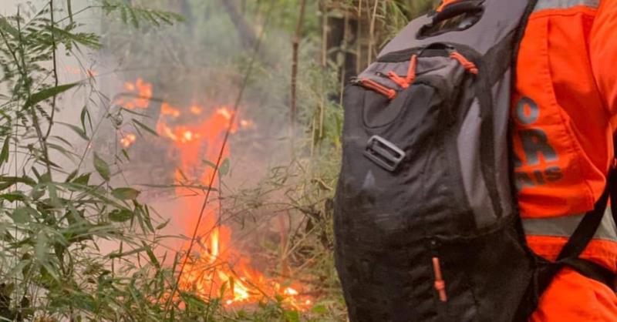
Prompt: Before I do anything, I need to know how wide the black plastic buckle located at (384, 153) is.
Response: roughly 0.04 metres

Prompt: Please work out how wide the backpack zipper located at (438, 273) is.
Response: roughly 0.01 metres

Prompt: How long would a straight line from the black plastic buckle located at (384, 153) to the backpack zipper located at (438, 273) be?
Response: roughly 0.18 metres

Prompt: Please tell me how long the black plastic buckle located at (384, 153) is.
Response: roughly 0.05 metres

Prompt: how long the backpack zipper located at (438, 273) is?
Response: roughly 0.09 metres

